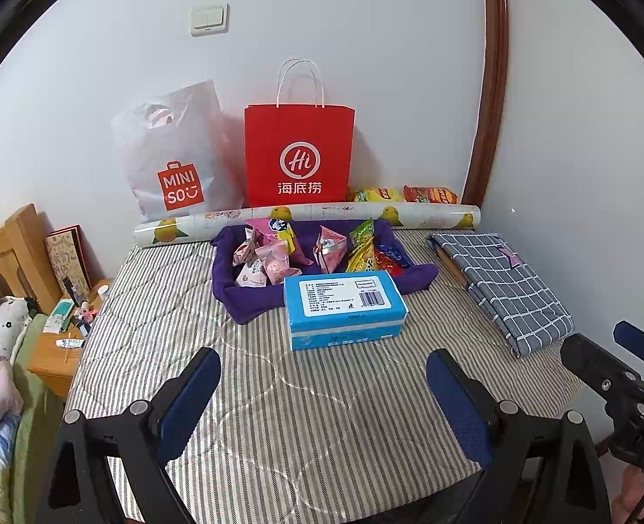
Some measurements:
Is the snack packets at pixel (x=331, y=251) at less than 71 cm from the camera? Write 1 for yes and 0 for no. 1
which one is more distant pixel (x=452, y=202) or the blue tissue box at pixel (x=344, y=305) pixel (x=452, y=202)
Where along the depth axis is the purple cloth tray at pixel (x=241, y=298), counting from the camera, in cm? 37.6 cm
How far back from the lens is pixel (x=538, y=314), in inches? 15.4 in
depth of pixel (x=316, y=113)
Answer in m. 0.489 m
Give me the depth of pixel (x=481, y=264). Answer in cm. 49.4 cm
